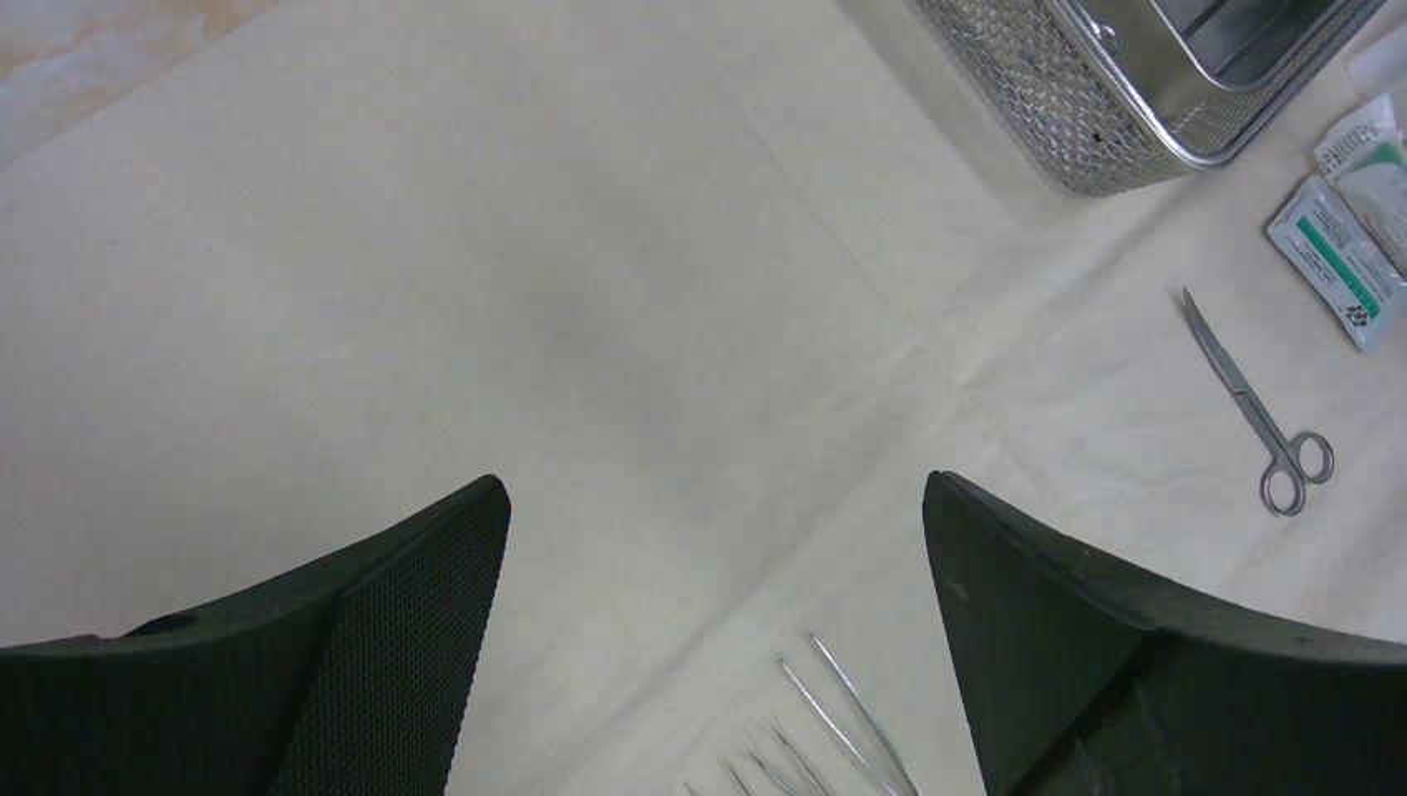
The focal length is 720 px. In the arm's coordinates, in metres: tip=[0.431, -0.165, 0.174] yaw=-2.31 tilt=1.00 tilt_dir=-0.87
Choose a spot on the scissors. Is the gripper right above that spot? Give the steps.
Scissors: pixel (1286, 448)
Where the gripper would land: (641, 488)
Gap right in the picture ≈ 0.342 m
Gap up in the picture ≈ 0.021 m
Picture right, in the arm's axes = (cos(yaw), sin(yaw)) = (cos(-2.31), sin(-2.31)) = (-0.674, -0.739)
Picture up, in the arm's axes = (-sin(yaw), cos(yaw)) = (0.739, -0.674)
Move = gap right × picture right + gap up × picture up = 0.342 × (-0.674, -0.739) + 0.021 × (0.739, -0.674) = (-0.215, -0.267) m
Target = tip + move = (0.431, -0.165) + (-0.215, -0.267) = (0.216, -0.432) m
Length of the move = √((-0.215)² + (-0.267)²) = 0.343 m
Lined up (within 0.02 m)? 0.343 ≥ 0.02, so no
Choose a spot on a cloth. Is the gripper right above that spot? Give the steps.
Cloth: pixel (632, 252)
Where the gripper would land: (641, 488)
Gap right in the picture ≈ -0.006 m
Gap up in the picture ≈ 0.097 m
Picture right, in the arm's axes = (cos(yaw), sin(yaw)) = (cos(-2.31), sin(-2.31)) = (-0.674, -0.739)
Picture up, in the arm's axes = (-sin(yaw), cos(yaw)) = (0.739, -0.674)
Move = gap right × picture right + gap up × picture up = -0.006 × (-0.674, -0.739) + 0.097 × (0.739, -0.674) = (0.076, -0.061) m
Target = tip + move = (0.431, -0.165) + (0.076, -0.061) = (0.507, -0.226) m
Length of the move = √(0.076² + (-0.061)²) = 0.097 m
Lined up (within 0.02 m)? 0.097 ≥ 0.02, so no
